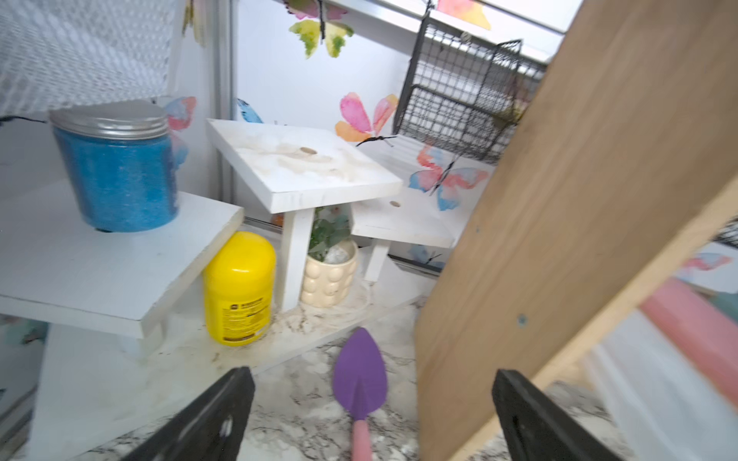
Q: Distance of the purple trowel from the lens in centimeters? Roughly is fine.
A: Maybe 33 cm.
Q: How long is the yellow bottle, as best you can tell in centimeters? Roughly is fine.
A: Maybe 13 cm.
